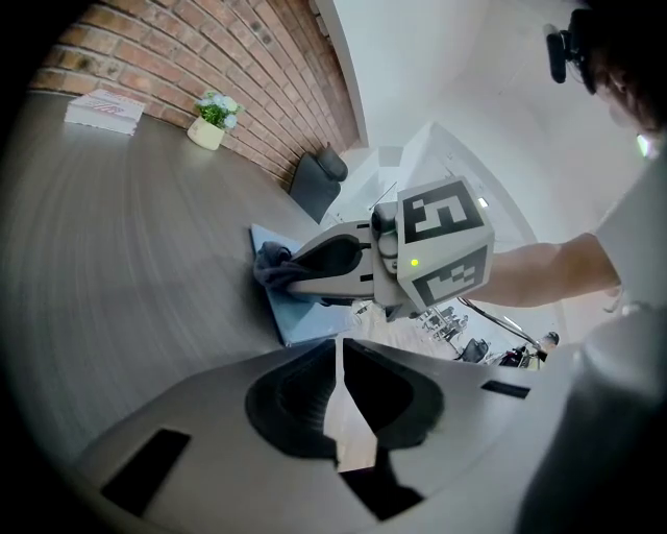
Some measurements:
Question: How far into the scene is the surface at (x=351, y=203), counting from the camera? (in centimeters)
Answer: 159.5 cm

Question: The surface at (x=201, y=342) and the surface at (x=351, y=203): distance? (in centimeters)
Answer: 168.0 cm

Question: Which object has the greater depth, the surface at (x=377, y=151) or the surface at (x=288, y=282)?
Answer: The surface at (x=377, y=151)

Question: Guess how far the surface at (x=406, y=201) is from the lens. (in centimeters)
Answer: 12.3 cm

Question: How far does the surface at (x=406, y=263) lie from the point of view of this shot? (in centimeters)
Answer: 9.4 cm

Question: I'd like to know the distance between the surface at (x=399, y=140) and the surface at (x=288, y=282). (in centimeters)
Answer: 152.7 cm

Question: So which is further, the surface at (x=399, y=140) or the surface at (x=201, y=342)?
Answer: The surface at (x=399, y=140)

